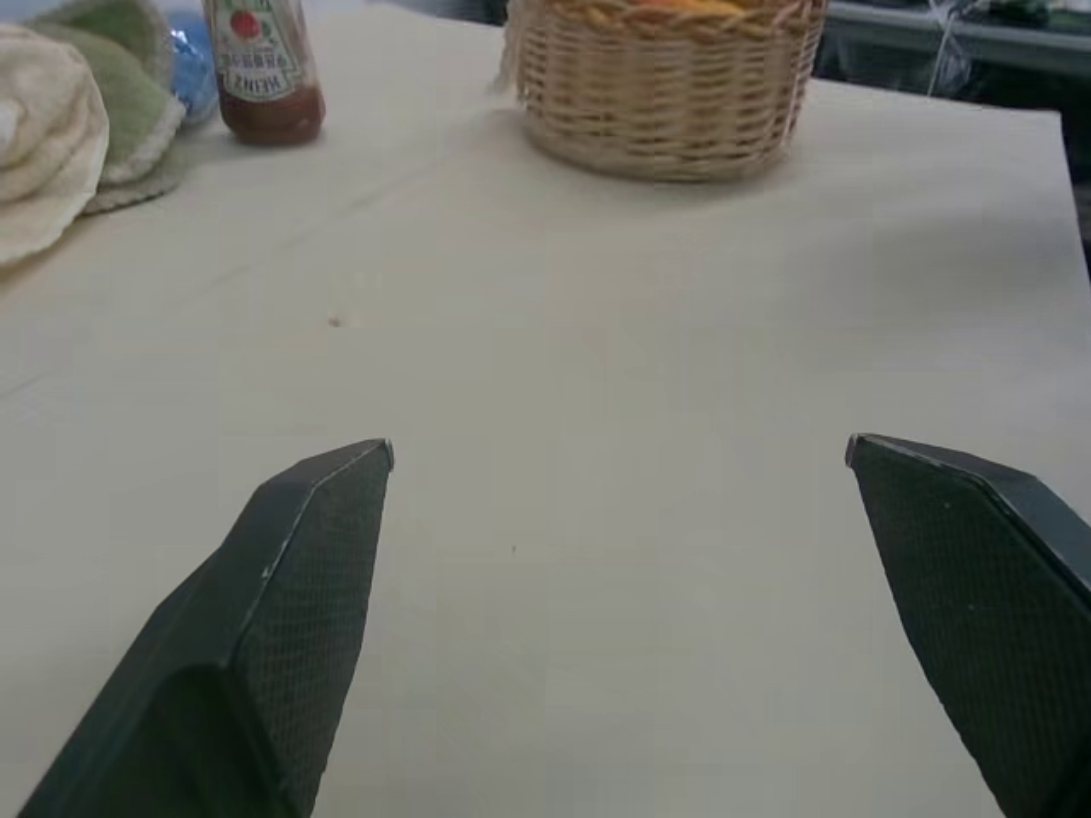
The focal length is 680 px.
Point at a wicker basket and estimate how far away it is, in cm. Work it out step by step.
Pixel: (641, 89)
Opposite edges: (517, 90), (803, 90)
Size in pixels = 803 - 517 = 286 px
Actual size ≈ 17.5 cm
Distance = focal length * actual size / size in pixels = 680 * 17.5 / 286 = 41.6 cm
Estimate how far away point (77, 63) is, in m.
0.348
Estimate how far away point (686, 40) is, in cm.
36.1
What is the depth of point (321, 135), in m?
0.463
